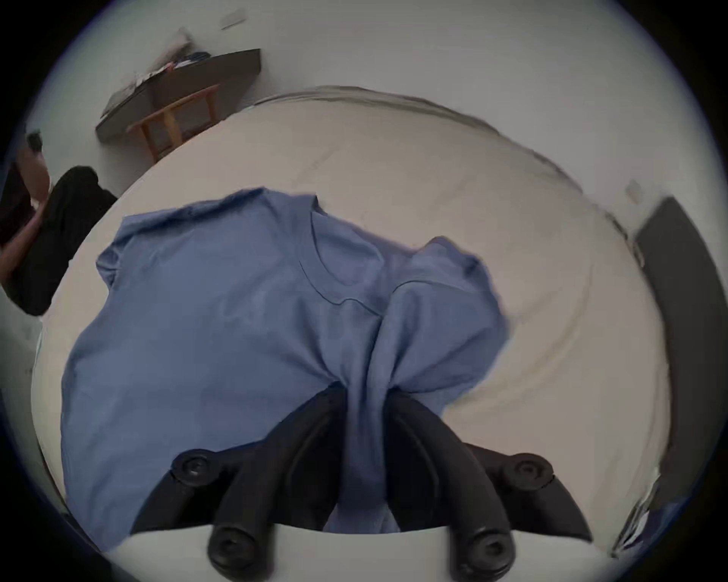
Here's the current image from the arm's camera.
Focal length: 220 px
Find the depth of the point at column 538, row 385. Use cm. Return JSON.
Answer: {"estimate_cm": 15.5}
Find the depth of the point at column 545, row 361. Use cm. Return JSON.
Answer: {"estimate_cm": 16.7}
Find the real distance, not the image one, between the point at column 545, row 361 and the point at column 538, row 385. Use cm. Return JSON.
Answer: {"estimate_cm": 2.9}
